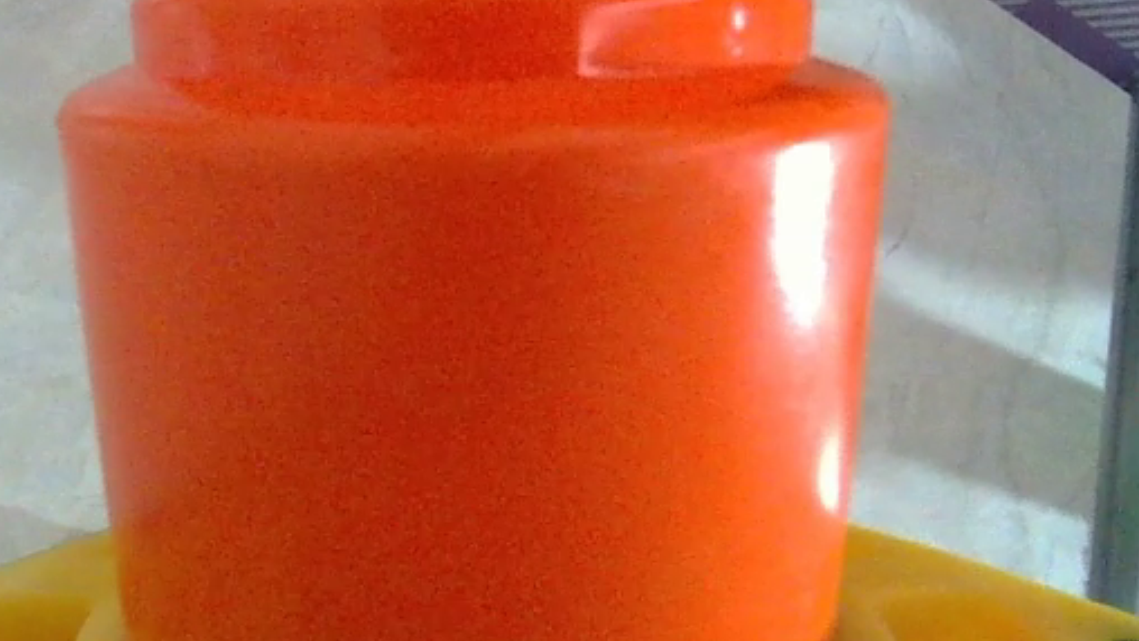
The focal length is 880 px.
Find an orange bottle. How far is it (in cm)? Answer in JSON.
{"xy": [467, 308], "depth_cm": 4.8}
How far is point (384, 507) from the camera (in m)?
0.051
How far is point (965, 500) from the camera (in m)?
0.343
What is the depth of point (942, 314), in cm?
39.0
